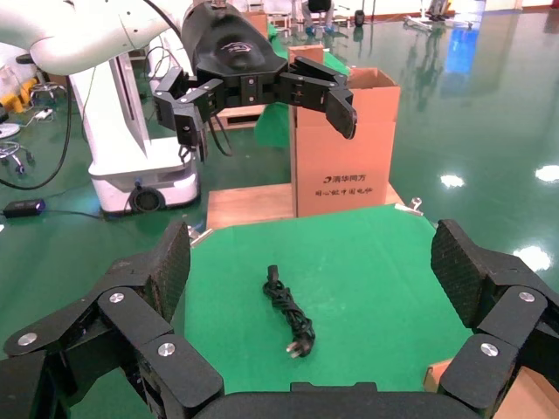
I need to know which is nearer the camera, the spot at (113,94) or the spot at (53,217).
the spot at (113,94)
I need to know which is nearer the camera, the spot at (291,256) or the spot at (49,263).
the spot at (291,256)
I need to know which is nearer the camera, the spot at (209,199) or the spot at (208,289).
the spot at (208,289)
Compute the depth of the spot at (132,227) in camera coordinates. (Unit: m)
2.3 m
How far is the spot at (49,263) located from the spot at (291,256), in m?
1.7 m
